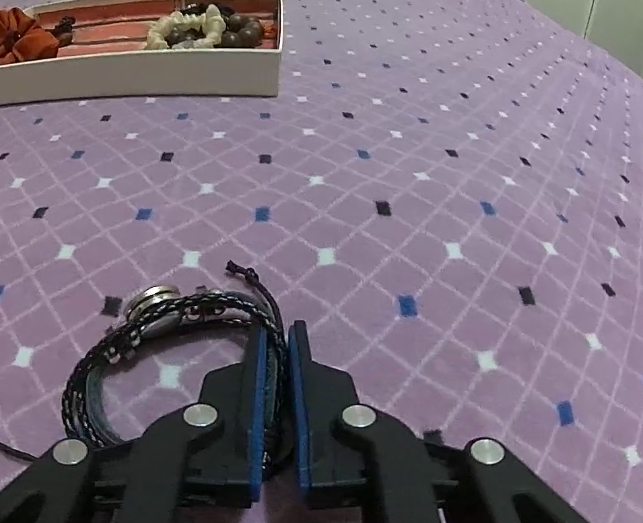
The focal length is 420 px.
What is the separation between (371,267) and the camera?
16.0cm

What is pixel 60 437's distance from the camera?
3.89 inches

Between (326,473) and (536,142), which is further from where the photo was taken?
(536,142)

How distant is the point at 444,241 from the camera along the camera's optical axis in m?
0.174

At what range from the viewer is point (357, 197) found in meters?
0.191

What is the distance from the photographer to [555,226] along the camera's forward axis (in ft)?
0.633

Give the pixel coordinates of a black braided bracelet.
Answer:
(108, 358)

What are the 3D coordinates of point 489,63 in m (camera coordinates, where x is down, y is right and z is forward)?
(-0.203, 0.183, 0.380)

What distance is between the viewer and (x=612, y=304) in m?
0.159

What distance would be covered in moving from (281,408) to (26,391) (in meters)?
0.084

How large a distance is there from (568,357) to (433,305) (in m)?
0.060

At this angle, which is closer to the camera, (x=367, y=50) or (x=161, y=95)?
(x=161, y=95)

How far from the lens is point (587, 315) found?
0.502 ft

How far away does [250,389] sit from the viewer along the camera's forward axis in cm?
8.9

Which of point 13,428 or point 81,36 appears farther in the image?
point 81,36

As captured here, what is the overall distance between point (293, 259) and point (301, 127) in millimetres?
113

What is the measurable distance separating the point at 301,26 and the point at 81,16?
28.2cm

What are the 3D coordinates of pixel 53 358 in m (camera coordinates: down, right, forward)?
(0.034, -0.089, 0.116)
